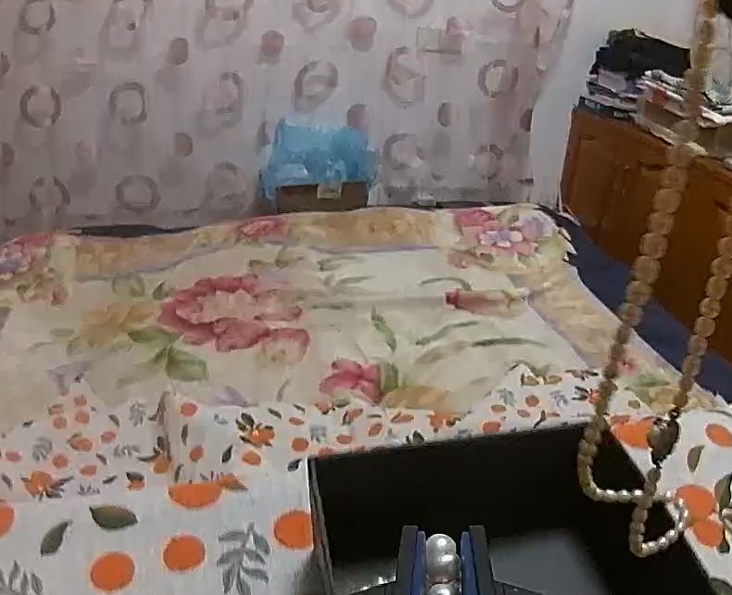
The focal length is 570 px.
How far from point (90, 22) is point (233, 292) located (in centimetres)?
124.5

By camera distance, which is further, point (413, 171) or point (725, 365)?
point (413, 171)

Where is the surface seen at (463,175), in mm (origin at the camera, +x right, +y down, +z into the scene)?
(344, -451, 2031)

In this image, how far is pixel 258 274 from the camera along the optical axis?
1.125m

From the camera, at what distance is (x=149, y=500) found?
9.80 inches

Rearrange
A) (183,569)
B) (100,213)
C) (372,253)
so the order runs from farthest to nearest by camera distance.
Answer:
(100,213), (372,253), (183,569)

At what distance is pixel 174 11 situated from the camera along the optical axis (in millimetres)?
1635

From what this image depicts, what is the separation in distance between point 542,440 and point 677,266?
1634 millimetres

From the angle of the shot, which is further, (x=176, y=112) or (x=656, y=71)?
(x=176, y=112)

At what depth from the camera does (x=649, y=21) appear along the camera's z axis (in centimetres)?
190.8

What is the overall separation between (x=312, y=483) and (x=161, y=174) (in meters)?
1.887

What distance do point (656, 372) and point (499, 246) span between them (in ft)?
1.705

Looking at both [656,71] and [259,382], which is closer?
[259,382]

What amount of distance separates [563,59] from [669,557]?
2.181 metres

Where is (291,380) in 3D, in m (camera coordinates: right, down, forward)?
(-0.109, 0.117, 0.814)

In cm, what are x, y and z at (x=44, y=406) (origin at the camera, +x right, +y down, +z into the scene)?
(-46.1, 13.1, 70.9)

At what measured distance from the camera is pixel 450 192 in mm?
2043

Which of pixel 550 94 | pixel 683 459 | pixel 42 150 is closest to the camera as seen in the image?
pixel 683 459

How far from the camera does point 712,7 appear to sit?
0.329 feet

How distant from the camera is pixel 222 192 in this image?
1968 mm

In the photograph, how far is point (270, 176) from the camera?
75.36 inches

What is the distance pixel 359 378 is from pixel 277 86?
1.372 meters

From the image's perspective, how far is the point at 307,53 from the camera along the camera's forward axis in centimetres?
182.6
